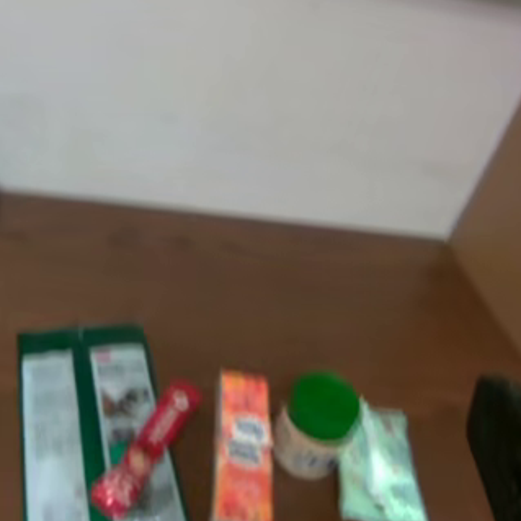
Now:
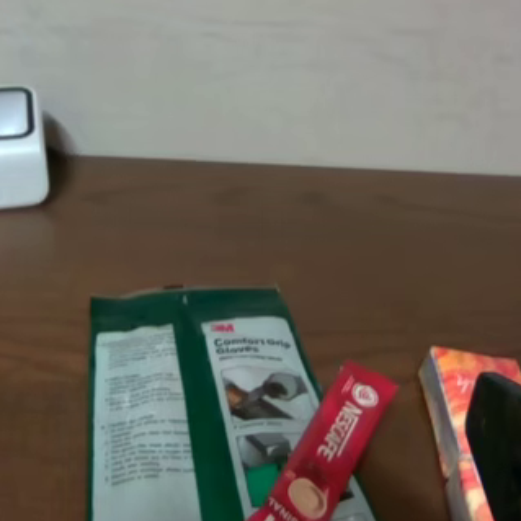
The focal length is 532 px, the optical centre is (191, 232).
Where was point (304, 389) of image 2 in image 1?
[148, 399]
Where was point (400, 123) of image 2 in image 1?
[246, 186]
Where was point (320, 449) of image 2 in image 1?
[151, 436]
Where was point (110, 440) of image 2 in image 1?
[34, 433]
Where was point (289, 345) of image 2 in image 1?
[144, 368]
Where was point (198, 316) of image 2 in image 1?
[88, 348]
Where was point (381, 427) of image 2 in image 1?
[189, 420]
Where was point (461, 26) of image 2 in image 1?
[289, 129]
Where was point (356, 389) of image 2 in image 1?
[177, 400]
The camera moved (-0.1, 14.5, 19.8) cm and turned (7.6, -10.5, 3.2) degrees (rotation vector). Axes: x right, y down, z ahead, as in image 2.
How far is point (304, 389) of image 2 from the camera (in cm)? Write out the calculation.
In image 1: (148, 399)
Lens distortion: small
Corrected for the turn = (148, 399) rotated by (-7.6, 10.5, -3.2) degrees = (258, 481)
Disparity in y = 481 − 389 = 92 px
Pixels from centre = 481 − 232 = 249 px
Depth = (focal length × move down − pixels from centre × move ahead) ÷ disparity = (532 × 14.5 − 249 × 19.8) ÷ 92 = (7714 − 4930.2) ÷ 92 = 2783.8 ÷ 92 = 30.3 cm
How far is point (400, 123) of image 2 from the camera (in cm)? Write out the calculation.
In image 1: (246, 186)
Lens distortion: small
Corrected for the turn = (246, 186) rotated by (-7.6, 10.5, -3.2) degrees = (347, 251)
Disparity in y = 251 − 123 = 128 px
Pixels from centre = 251 − 232 = 19 px
Depth = (focal length × move down − pixels from centre × move ahead) ÷ disparity = (532 × 14.5 − 19 × 19.8) ÷ 128 = (7714 − 376.2) ÷ 128 = 7337.8 ÷ 128 = 57.3 cm
